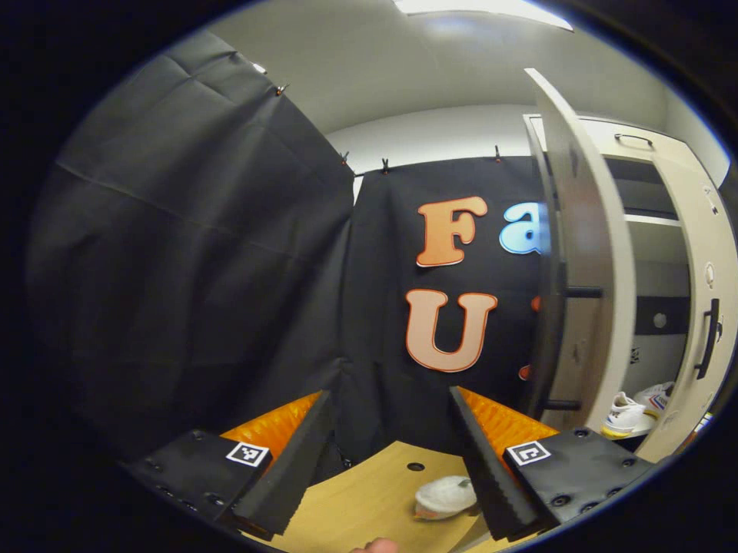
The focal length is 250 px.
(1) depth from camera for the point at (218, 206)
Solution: 18.4 inches
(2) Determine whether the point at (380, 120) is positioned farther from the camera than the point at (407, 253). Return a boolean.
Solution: True
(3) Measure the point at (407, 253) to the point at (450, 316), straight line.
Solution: 12.5 inches
